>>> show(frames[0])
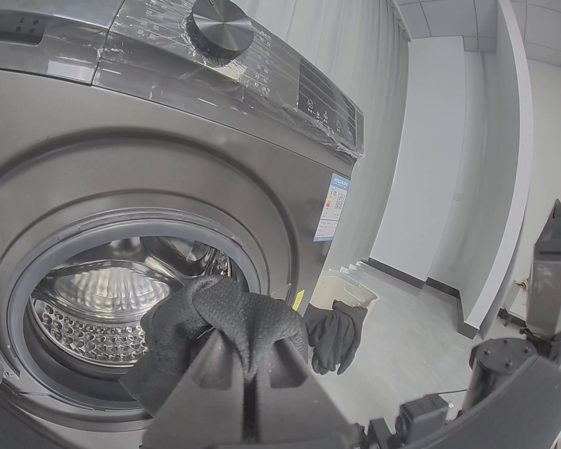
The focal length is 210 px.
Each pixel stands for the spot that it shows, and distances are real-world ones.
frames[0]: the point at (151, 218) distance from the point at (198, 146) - 0.076m
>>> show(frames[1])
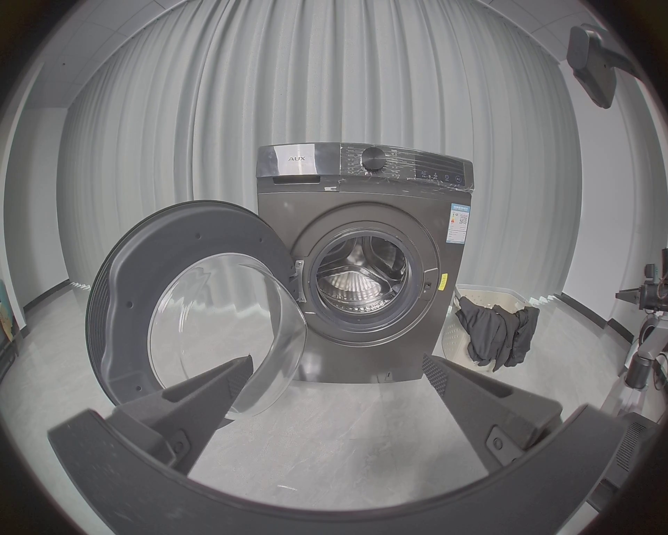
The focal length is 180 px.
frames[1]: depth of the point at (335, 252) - 0.764m
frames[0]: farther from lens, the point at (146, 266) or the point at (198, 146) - the point at (146, 266)
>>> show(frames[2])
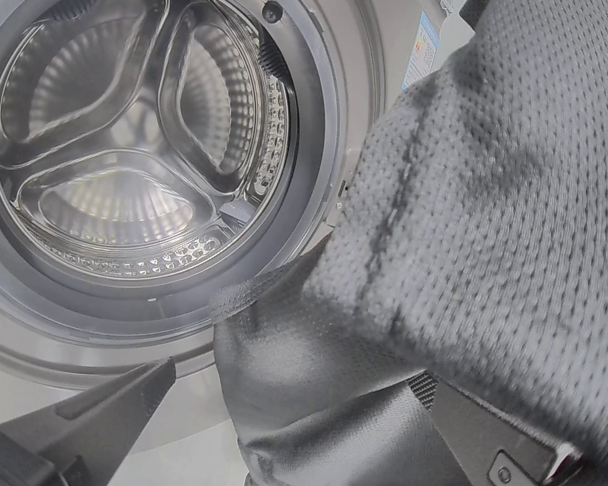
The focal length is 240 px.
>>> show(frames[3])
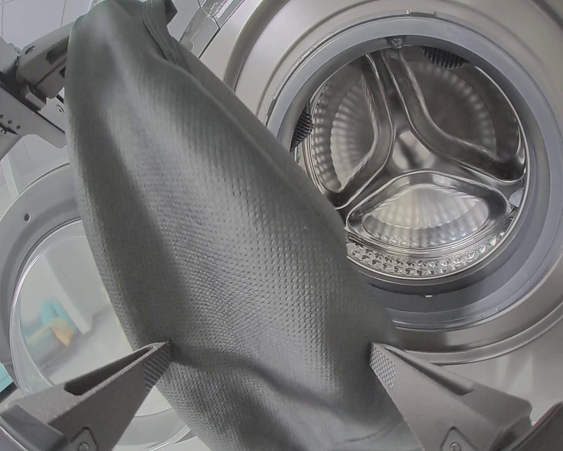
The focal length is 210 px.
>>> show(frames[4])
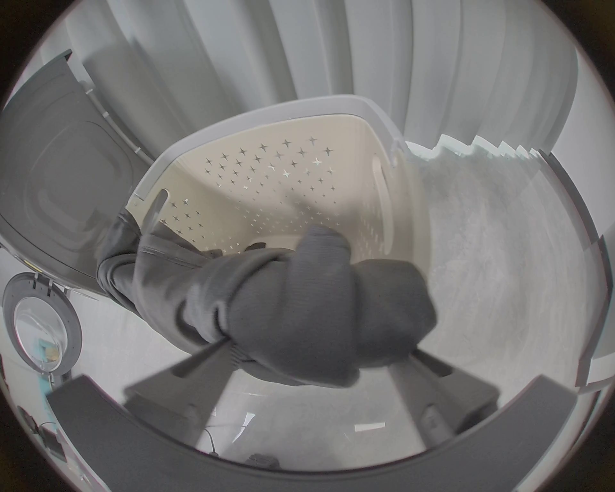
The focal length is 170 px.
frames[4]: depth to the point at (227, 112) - 0.420m
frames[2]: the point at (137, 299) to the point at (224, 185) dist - 0.335m
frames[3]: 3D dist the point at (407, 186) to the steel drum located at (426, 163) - 0.065m
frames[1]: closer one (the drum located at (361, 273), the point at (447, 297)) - the point at (447, 297)
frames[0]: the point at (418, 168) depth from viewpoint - 2.077m
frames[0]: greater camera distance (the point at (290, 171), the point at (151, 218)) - the point at (290, 171)
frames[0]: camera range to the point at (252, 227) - 0.249m
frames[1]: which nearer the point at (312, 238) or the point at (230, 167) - the point at (312, 238)
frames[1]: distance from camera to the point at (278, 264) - 0.399m
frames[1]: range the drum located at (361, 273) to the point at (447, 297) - 0.391m
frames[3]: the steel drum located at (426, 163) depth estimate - 0.385m
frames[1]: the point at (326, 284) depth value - 0.833m
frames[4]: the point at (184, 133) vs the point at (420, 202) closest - the point at (420, 202)
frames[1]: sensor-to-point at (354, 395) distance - 0.624m
